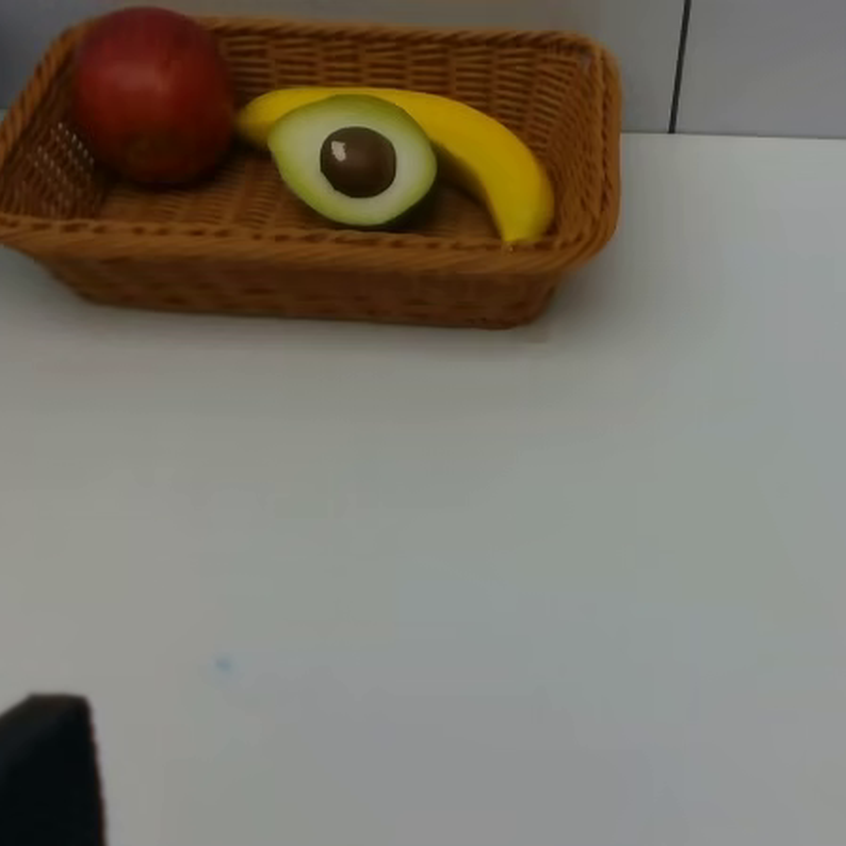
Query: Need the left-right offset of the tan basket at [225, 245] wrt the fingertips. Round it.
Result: Close to 0.13 m left.
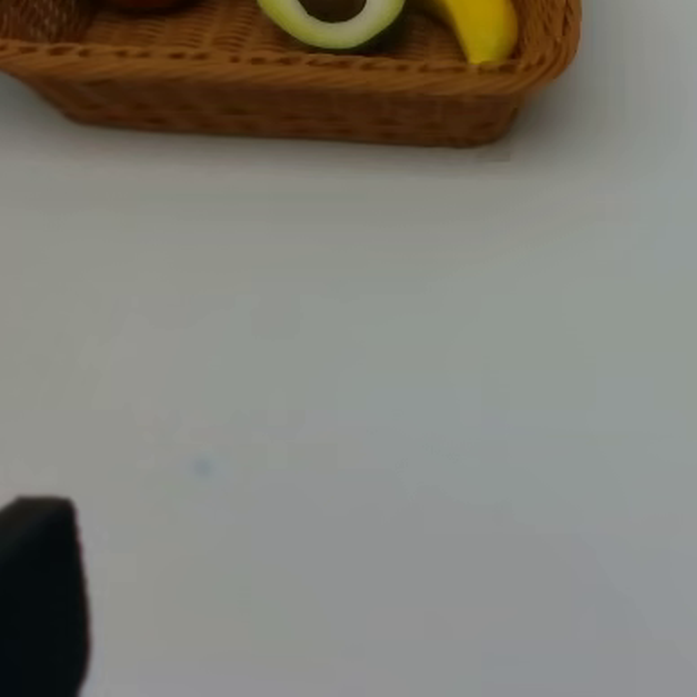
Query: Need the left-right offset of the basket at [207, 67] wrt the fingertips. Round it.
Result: Close to 0.12 m left.
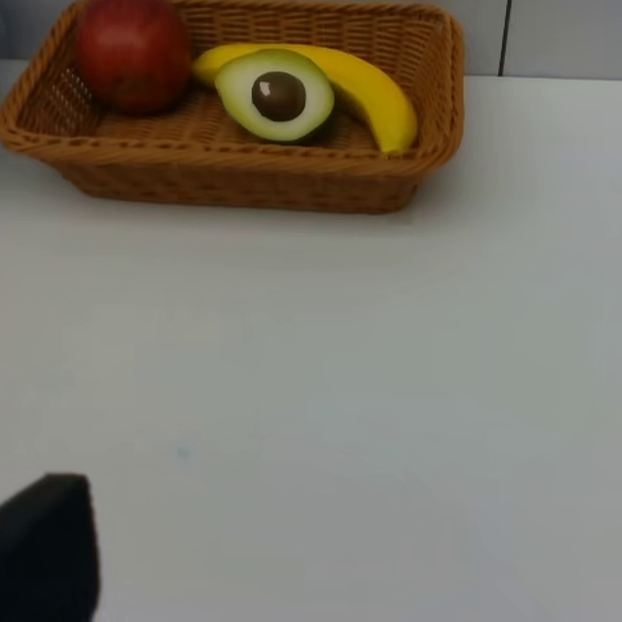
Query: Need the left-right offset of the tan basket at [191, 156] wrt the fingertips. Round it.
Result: Close to 0.12 m left.
